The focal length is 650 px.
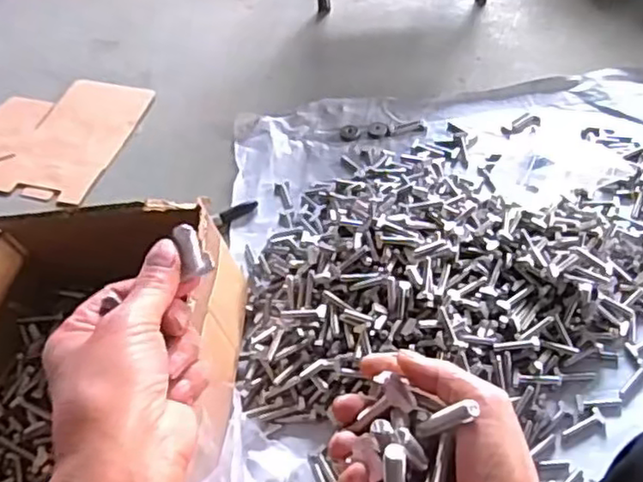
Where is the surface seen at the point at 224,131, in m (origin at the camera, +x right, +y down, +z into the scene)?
(-0.150, -0.178, 1.110)

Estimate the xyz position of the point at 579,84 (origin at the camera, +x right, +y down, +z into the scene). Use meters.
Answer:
(0.433, -0.263, 1.032)

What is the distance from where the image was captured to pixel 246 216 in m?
0.99

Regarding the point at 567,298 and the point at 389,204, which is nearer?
the point at 567,298

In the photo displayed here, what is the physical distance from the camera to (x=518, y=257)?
2.576 ft

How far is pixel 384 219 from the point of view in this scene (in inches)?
32.46

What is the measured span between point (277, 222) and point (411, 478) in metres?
0.68

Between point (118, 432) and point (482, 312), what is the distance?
0.56m

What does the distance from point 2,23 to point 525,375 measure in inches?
49.71

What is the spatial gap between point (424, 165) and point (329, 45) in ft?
1.22

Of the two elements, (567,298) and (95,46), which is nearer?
(567,298)

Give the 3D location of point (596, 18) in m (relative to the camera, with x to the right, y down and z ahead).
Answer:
(0.528, -0.428, 1.176)

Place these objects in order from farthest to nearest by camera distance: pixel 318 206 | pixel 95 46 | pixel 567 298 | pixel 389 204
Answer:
pixel 95 46 → pixel 318 206 → pixel 389 204 → pixel 567 298

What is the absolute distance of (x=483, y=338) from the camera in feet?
2.46

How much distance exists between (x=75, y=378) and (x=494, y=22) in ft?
3.64

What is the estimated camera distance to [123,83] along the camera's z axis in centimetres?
124.9

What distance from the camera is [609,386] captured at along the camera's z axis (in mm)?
726

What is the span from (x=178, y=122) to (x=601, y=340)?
2.522ft

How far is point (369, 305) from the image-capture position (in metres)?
0.79

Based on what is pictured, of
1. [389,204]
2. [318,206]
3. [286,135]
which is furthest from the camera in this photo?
[286,135]

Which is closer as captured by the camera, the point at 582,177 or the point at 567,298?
the point at 567,298

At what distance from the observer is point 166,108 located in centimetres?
118.0

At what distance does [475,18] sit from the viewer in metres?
1.21
